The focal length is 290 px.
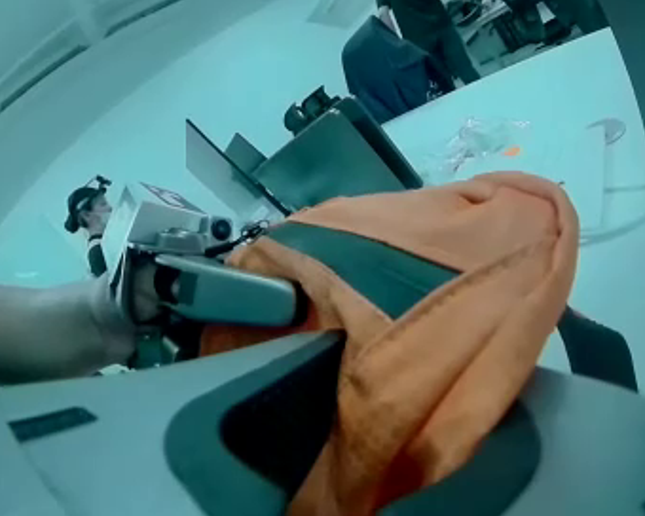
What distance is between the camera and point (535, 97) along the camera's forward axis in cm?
43.2

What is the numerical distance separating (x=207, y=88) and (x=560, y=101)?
312.4 cm

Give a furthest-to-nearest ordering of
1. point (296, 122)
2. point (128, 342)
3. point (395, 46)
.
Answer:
point (296, 122) → point (395, 46) → point (128, 342)

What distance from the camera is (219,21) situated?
2476mm

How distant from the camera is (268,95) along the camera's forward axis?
276.0 centimetres

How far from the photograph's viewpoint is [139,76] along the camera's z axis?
2339 mm

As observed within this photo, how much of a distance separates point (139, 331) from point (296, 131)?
203.8 centimetres

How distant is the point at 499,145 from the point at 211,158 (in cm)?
67.0

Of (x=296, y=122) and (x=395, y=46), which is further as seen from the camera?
(x=296, y=122)

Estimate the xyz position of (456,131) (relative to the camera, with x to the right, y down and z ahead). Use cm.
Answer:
(32.7, -29.9, 60.4)

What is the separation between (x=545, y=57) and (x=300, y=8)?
3.519 meters

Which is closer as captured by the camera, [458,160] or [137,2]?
[458,160]

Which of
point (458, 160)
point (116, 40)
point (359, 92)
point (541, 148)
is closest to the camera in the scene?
point (541, 148)

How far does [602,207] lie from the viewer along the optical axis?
22.9cm

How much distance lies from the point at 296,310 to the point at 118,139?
320.9cm

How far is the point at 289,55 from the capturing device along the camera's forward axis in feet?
9.073

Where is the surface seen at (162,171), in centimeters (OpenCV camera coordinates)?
(-158.1, -77.2, 255.2)

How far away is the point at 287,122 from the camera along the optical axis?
1969mm

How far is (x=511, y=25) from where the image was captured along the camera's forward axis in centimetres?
157.7

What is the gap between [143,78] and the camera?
2354mm

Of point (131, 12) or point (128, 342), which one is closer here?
point (128, 342)

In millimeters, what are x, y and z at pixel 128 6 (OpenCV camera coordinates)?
(-2256, -2550, 2075)

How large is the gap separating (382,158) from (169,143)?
9.104 feet
